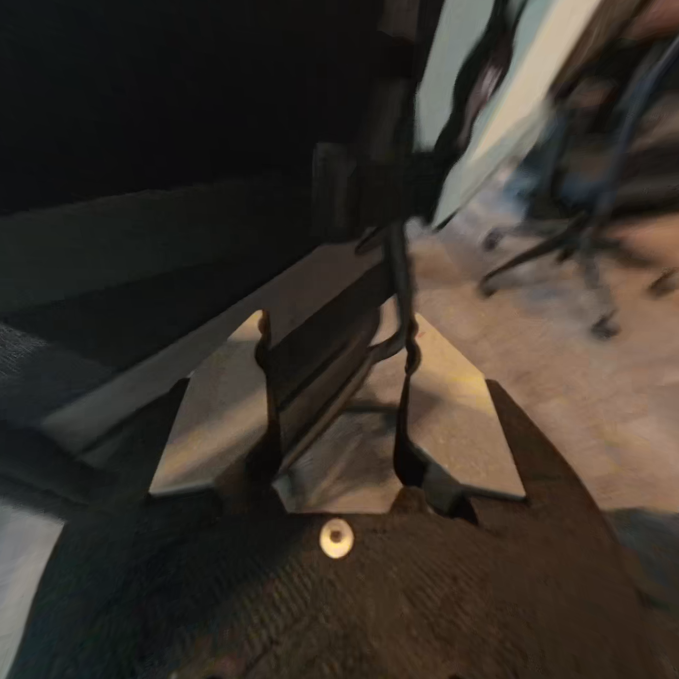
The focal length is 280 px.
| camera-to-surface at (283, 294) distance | 30.0 centimeters |
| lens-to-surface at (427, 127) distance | 14.2 centimeters |
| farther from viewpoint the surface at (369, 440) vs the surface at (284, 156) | the surface at (369, 440) |
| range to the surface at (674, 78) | 57.9 centimeters |
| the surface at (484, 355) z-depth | 95.0 centimeters |
